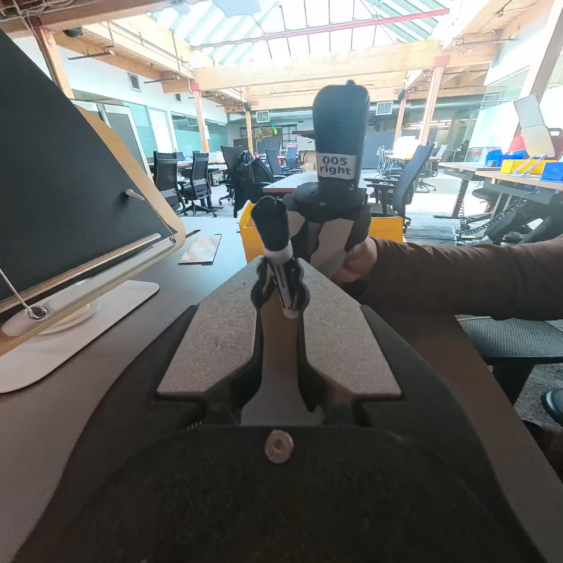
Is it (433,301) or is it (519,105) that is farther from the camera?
(519,105)

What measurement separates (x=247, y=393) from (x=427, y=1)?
7.442 metres

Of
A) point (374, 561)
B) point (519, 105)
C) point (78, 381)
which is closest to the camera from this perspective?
point (374, 561)

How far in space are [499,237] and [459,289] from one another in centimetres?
284.5

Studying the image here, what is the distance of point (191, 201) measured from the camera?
4188mm

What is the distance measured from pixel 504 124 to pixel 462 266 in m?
6.697

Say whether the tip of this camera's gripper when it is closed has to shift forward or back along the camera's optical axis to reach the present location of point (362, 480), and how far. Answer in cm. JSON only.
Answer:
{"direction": "back", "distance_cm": 10.7}

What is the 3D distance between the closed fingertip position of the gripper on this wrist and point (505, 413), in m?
0.239

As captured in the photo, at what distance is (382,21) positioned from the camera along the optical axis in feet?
14.908

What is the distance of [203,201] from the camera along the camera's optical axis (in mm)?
4517

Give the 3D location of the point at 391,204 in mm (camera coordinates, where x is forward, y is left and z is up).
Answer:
(2308, -1073, 752)

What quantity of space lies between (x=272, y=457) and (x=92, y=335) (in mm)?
352

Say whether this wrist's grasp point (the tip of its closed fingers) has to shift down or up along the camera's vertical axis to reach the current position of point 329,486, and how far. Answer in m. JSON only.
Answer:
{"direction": "down", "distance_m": 0.053}

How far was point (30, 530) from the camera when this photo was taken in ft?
0.485

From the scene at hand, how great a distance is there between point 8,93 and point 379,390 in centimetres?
45.9

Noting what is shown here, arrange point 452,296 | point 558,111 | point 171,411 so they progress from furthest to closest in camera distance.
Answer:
point 558,111, point 452,296, point 171,411

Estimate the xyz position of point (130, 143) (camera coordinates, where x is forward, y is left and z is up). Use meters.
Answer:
(0.837, 0.535, 0.488)

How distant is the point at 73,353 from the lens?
0.277m

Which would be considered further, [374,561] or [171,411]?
[171,411]

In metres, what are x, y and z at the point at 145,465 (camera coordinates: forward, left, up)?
(0.047, 0.027, -0.037)

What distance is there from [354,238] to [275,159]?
143.99 inches

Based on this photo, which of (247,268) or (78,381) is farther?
(78,381)

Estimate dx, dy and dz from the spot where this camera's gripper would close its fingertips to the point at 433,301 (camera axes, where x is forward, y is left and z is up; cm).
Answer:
(17.1, -20.9, -4.2)

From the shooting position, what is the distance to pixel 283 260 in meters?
0.134

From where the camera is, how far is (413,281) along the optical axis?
12.35 inches

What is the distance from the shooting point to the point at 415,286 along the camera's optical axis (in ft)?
1.034

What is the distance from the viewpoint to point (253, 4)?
296.4cm
